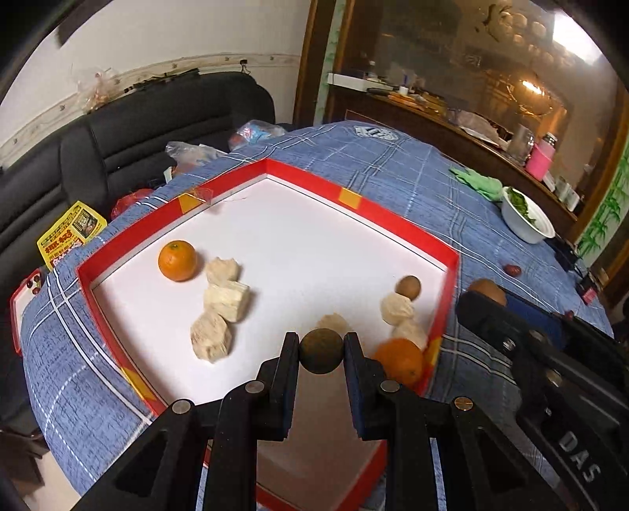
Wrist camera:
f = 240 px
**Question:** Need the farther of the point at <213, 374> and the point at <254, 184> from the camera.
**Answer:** the point at <254, 184>

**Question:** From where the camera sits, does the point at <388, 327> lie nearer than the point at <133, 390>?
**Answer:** no

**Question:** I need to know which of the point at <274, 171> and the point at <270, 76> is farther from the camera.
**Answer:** the point at <270, 76>

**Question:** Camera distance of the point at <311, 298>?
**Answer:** around 18.7 cm

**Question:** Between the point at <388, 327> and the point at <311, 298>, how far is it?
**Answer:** around 6.5 cm

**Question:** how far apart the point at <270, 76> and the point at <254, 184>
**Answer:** around 132.5 cm

